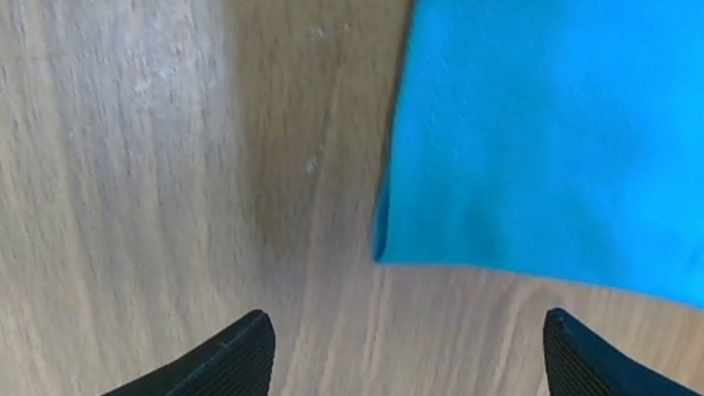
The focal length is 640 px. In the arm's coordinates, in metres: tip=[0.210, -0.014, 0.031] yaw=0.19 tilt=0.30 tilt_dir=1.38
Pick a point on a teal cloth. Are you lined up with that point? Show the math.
Teal cloth: pixel (673, 88)
Spot straight below the gripper: (396, 266)
Offset right in the picture ~ 0.065 m
Offset up in the picture ~ 0.047 m
Picture right, in the arm's axes = (cos(yaw), sin(yaw)) = (cos(0.19), sin(0.19)) = (0.982, 0.189)
Picture up, in the arm's axes = (-sin(yaw), cos(yaw)) = (-0.189, 0.982)
Move = offset right * picture right + offset up * picture up = 0.065 * (0.982, 0.189) + 0.047 * (-0.189, 0.982) = (0.055, 0.058) m
Goal = tip + move = (0.210, -0.014) + (0.055, 0.058) = (0.265, 0.044) m
Length of the move = sqrt(0.055**2 + 0.058**2) = 0.080 m
Lined up (within 0.02 m)? 0.080 >= 0.02, so no
